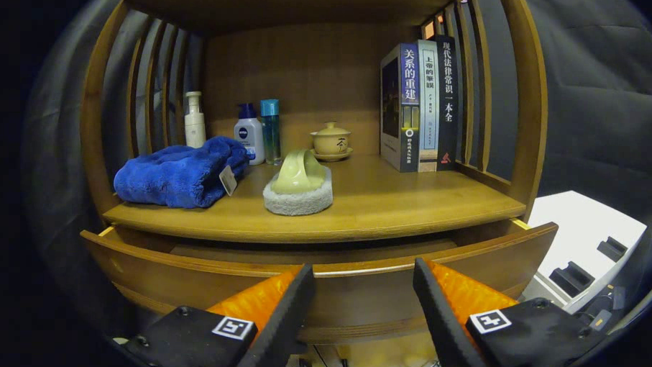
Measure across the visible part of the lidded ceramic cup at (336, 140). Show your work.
True span: about 7.6 cm
Endpoints: (312, 144), (350, 139)
Span in pixels = sqrt((350 - 312)^2 + (144 - 139)^2) = 38 px
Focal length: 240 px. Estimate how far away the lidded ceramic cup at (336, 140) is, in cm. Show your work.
Depth = focal length * true span / span in pixels = 240 * 7.6 / 38 = 48.0 cm
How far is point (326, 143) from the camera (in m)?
0.448
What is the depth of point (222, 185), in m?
0.269
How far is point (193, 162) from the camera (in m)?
0.220
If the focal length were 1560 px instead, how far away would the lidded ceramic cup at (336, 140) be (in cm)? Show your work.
Depth = focal length * true span / span in pixels = 1560 * 7.6 / 38 = 312.0 cm
